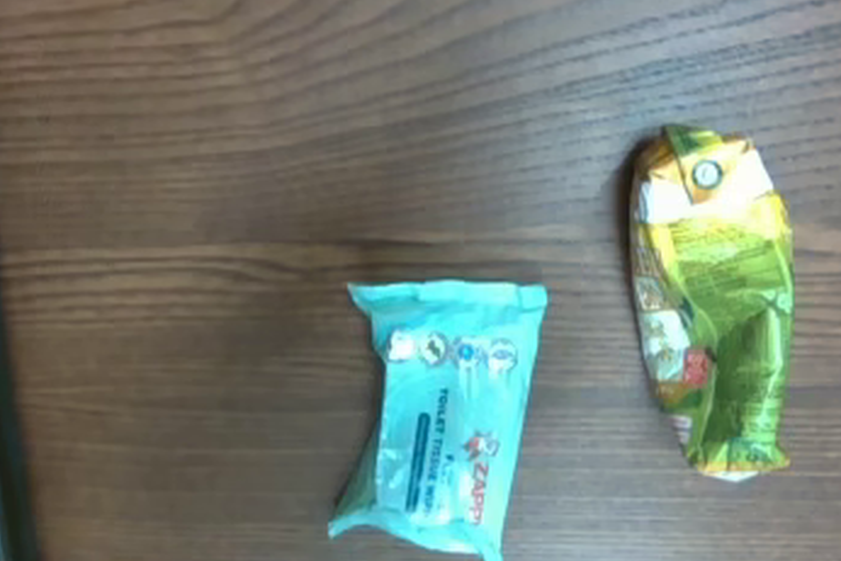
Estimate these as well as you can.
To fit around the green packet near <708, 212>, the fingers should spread 6.3 cm.
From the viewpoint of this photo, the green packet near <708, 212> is 28.9 cm away.
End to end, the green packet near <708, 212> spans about 12.9 cm.
